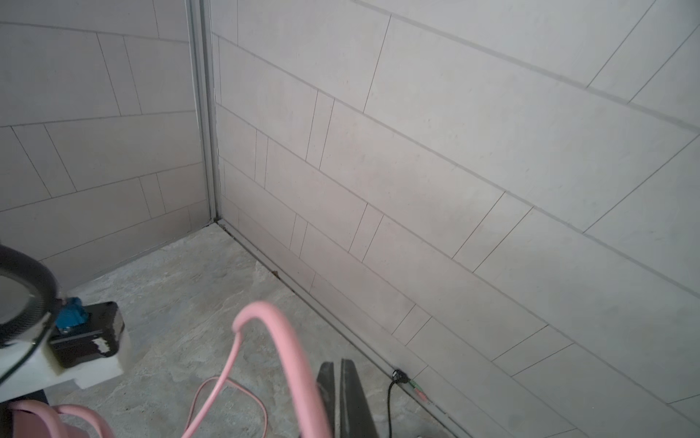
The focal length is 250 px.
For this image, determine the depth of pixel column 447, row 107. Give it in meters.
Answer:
0.331 m
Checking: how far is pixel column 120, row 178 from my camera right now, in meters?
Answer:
0.559 m
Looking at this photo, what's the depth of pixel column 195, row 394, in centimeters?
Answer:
46.4 cm
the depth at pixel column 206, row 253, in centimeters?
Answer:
68.5 cm
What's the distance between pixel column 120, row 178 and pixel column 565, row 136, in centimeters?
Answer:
80.0 cm
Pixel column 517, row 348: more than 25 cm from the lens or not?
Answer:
yes
